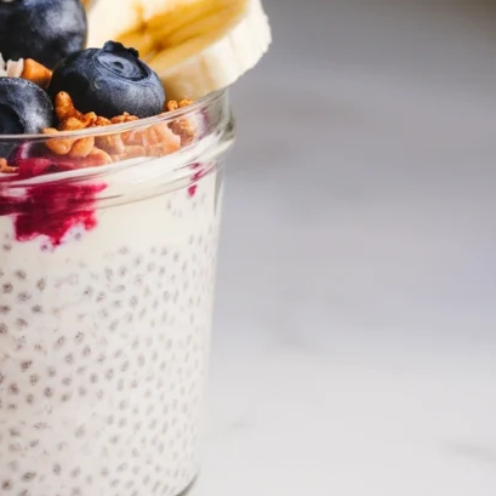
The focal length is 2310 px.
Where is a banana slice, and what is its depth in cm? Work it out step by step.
Location: (206, 41)
Endpoints: (150, 66), (266, 15)
Size in pixels = √((266 − 150)² + (66 − 15)²) = 127 px
True size ≈ 2.1 cm
Depth = focal length × true size / size in pixels = 2310 × 2.1 / 127 = 38.2 cm
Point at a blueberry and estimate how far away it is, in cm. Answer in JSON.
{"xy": [29, 20], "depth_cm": 37.7}
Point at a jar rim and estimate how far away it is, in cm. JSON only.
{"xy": [93, 131], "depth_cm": 35.5}
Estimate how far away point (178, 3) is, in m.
0.403
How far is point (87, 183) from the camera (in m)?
0.357
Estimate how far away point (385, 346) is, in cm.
46.6
